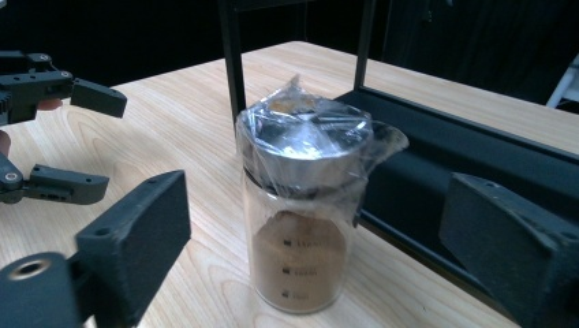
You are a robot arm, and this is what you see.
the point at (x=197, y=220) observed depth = 166 mm.
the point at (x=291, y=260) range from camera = 111 mm.
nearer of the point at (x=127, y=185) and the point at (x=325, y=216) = The point at (x=325, y=216).
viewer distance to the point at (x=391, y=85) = 351 mm.
